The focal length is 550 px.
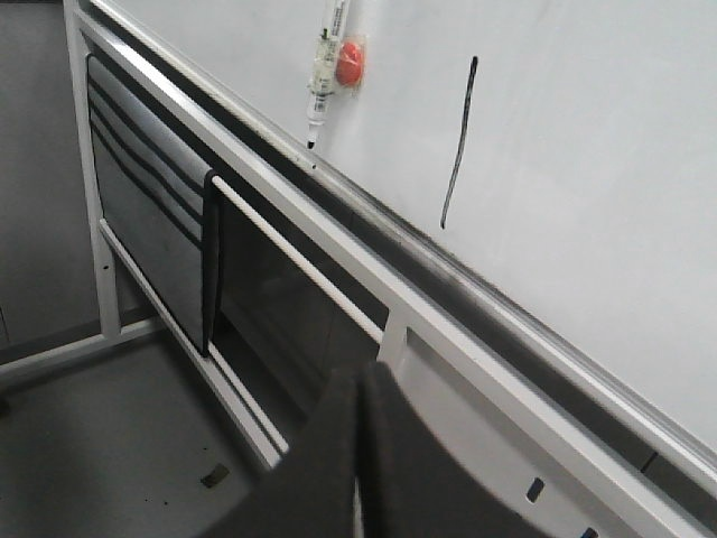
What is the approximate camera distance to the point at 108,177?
90.6 centimetres

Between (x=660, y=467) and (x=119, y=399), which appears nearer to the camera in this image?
(x=660, y=467)

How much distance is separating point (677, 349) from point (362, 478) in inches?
8.70

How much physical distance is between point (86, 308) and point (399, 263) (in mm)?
1015

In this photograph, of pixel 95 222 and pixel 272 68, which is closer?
pixel 272 68

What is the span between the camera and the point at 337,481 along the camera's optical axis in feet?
0.236

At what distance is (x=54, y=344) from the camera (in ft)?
3.937

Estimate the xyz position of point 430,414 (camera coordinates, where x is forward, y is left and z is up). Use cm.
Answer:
(42.5, -5.2, -12.1)

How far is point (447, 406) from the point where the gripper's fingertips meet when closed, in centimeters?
30.6

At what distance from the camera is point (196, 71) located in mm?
567

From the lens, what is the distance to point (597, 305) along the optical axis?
285mm

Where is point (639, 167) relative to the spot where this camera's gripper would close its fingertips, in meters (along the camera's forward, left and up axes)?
(0.133, -0.124, 0.072)

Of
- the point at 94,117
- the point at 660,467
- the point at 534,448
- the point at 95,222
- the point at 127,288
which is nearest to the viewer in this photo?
the point at 660,467

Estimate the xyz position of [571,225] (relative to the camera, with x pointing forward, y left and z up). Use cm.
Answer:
(28.3, -10.7, 1.6)

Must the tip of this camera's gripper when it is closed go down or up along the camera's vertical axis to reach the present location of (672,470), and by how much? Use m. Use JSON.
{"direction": "down", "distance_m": 0.075}

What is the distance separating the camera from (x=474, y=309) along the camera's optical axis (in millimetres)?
351

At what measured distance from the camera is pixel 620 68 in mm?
246

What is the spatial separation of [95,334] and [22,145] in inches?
19.51

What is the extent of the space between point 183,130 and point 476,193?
0.445 meters

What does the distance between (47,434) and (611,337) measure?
3.955 ft

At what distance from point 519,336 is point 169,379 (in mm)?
1148

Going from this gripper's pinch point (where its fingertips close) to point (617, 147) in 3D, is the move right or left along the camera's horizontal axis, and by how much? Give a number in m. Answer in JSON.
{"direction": "right", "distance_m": 0.117}

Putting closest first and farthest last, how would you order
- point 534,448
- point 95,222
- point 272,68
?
point 534,448, point 272,68, point 95,222

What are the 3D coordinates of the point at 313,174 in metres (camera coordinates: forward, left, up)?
(0.446, 0.041, 0.068)

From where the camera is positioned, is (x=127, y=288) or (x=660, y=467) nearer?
(x=660, y=467)

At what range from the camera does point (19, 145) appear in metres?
0.910

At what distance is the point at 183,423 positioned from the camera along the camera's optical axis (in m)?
1.217
